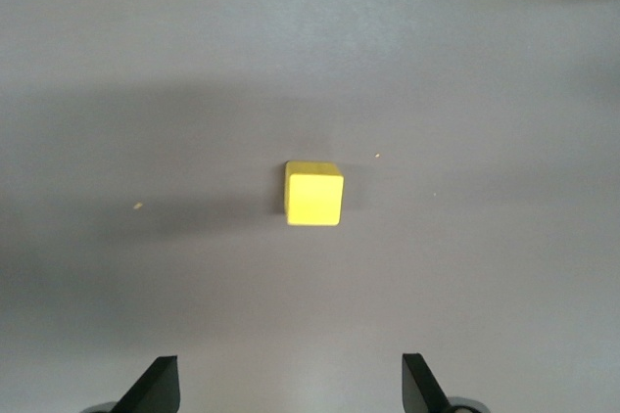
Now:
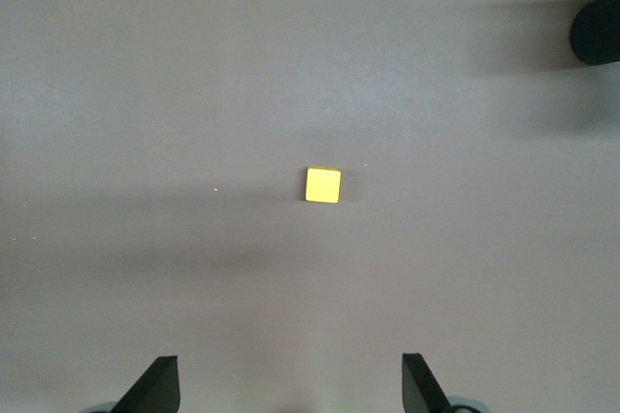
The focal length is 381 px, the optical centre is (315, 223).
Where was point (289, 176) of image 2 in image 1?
[258, 179]
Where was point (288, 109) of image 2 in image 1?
[248, 67]
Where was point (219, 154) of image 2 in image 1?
[138, 149]
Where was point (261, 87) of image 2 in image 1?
[196, 29]
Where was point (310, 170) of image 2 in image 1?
[294, 175]
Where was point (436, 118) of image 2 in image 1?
[491, 76]
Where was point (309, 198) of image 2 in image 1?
[293, 220]
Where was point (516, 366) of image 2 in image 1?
[558, 389]
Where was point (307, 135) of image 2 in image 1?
[283, 112]
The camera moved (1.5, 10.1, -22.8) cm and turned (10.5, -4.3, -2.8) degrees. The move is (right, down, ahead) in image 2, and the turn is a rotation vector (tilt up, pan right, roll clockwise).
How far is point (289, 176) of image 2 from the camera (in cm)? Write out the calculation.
Same point in image 1: (258, 179)
Lens distortion: small
Without the rotation = (258, 179) rotated by (-10.5, 4.3, 2.8) degrees = (288, 247)
Disparity in y = 247 - 176 = 71 px
Pixels from centre = 247 - 223 = 24 px
Depth = (focal length * move down - pixels from centre * move ahead) / disparity = (381 * 10.1 - 24 * (-22.8)) / 71 = (3848.1 - (-547.2)) / 71 = 4395.3 / 71 = 61.9 cm
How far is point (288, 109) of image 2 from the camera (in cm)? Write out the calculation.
Same point in image 1: (248, 67)
Lens distortion: small
Without the rotation = (248, 67) rotated by (-10.5, 4.3, 2.8) degrees = (286, 143)
Disparity in y = 143 - 109 = 34 px
Pixels from centre = 143 - 223 = -80 px
Depth = (focal length * move down - pixels from centre * move ahead) / disparity = (381 * 10.1 - (-80) * (-22.8)) / 34 = (3848.1 - 1824) / 34 = 2024.1 / 34 = 59.5 cm
